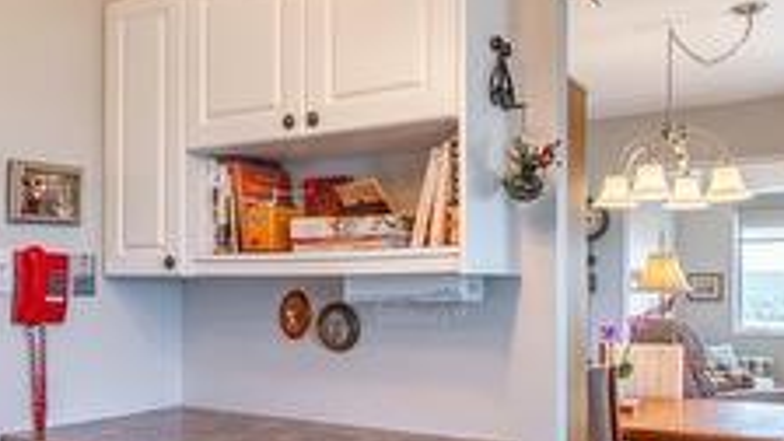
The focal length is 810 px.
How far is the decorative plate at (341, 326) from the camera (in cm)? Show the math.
Endpoints: (338, 300), (338, 353)
True size ≈ 14.5 cm
Apparent size = 353 - 300 = 53 px
Depth = focal length * true size / apparent size = 810 * 14.5 / 53 = 221.6 cm
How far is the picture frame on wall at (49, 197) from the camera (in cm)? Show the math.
Endpoints: (6, 193), (82, 193)
True size ≈ 20.2 cm
Apparent size = 82 - 6 = 76 px
Depth = focal length * true size / apparent size = 810 * 20.2 / 76 = 215.3 cm
